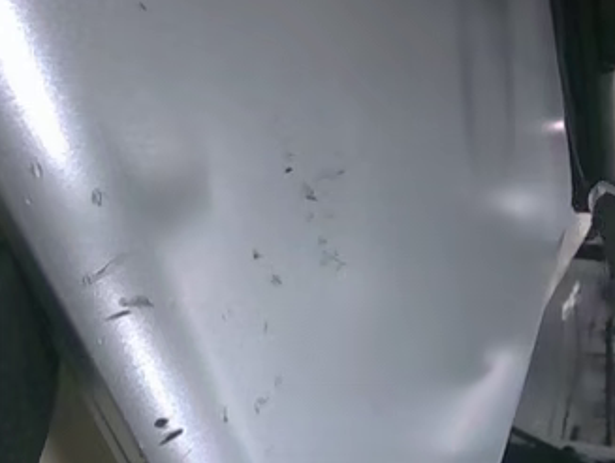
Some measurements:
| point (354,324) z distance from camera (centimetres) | 13 |
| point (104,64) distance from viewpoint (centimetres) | 8 |
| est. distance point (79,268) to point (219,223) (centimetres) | 2 |
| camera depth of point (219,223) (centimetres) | 10 |
